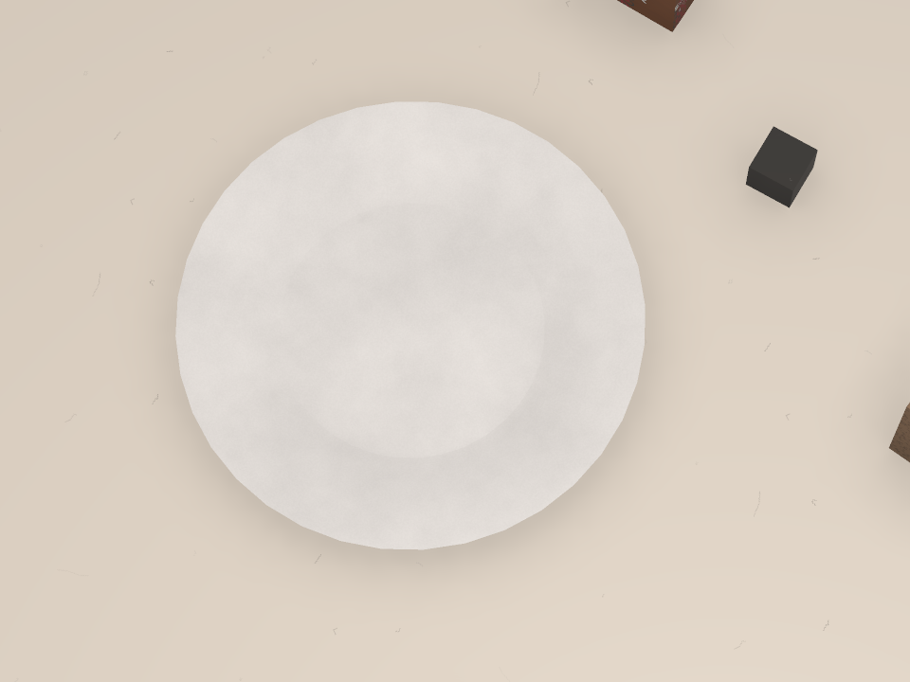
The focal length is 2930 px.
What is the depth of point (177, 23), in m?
1.456
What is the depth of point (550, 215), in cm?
140.8
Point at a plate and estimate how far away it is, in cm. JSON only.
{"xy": [410, 325], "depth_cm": 140.2}
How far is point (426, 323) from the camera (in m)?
1.402
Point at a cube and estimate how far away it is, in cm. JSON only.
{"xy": [781, 167], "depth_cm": 139.8}
